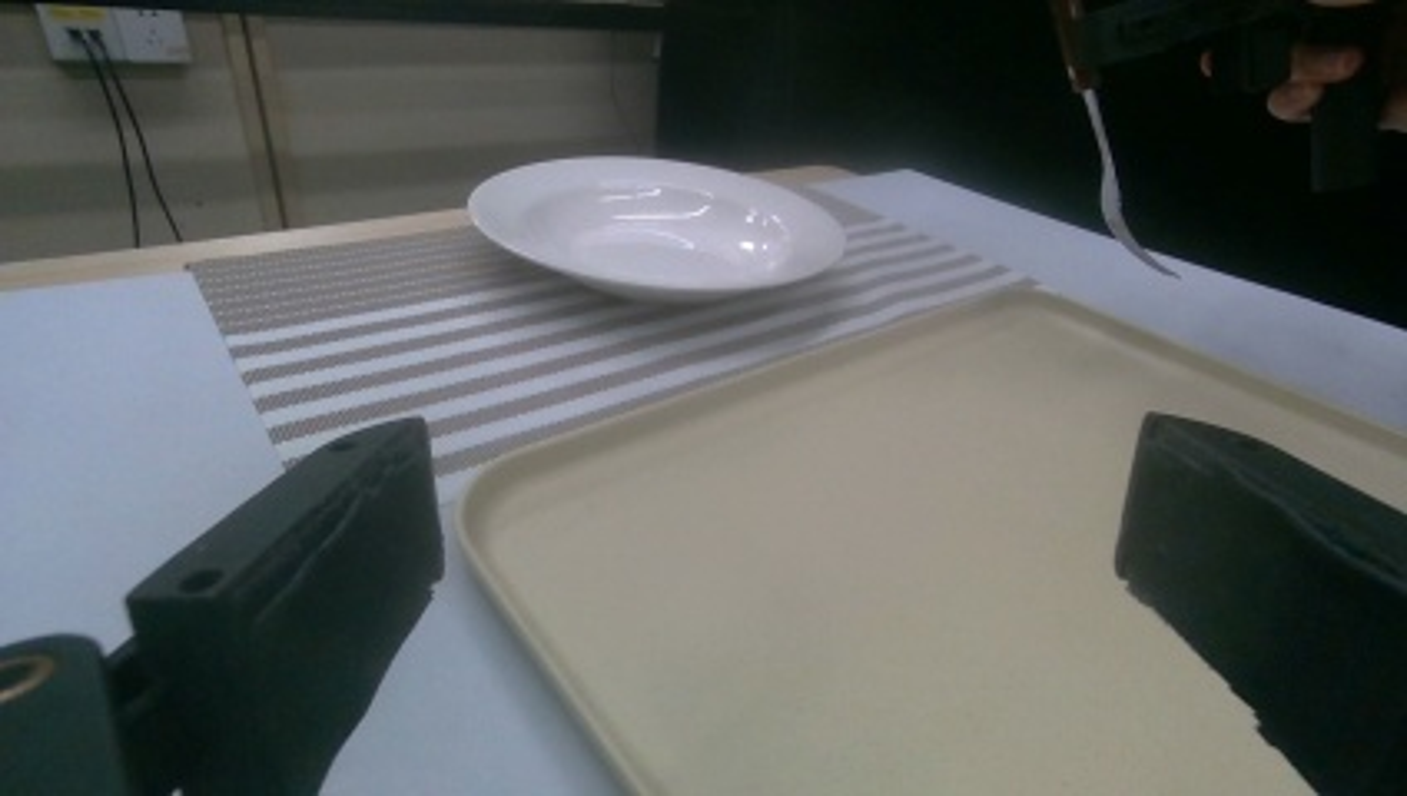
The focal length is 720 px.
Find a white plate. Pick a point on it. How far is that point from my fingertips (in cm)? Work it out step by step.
Where the fingertips would meet: at (765, 446), depth ≈ 11.4 cm
White plate: at (665, 230), depth ≈ 46.6 cm
Ahead = object depth - fingertip depth = 46.6 - 11.4 = 35.2 cm
Right of the fingertips ≈ -3.5 cm
Down from the fingertips ≈ -11.6 cm
Total distance = √(ahead² + right² + down²) = √(35.2² + (-3.5)² + (-11.6)²) = 37.2 cm
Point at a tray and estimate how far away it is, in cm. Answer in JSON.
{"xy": [794, 565], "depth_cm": 23.2}
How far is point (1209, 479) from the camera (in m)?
0.076
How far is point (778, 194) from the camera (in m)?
0.473
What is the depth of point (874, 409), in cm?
31.7
